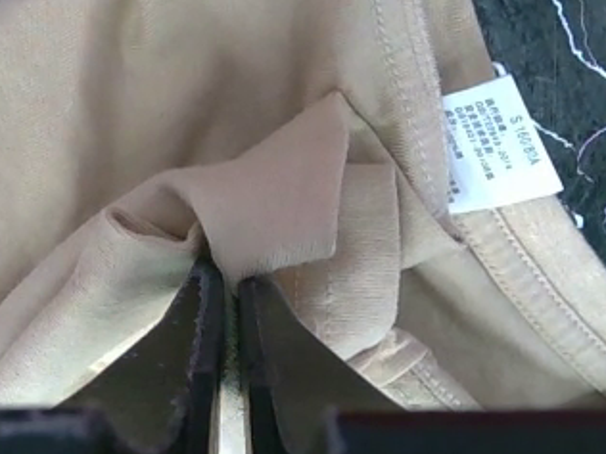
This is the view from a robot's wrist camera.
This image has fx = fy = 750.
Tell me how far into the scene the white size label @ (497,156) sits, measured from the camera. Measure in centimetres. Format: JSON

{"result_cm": 17.4}

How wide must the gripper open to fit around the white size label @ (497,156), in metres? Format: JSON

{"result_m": 0.020}

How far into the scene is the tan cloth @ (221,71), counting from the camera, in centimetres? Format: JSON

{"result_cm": 17.3}

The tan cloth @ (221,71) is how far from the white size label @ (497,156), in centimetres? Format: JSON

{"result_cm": 6.7}

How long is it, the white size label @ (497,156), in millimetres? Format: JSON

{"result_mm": 29}

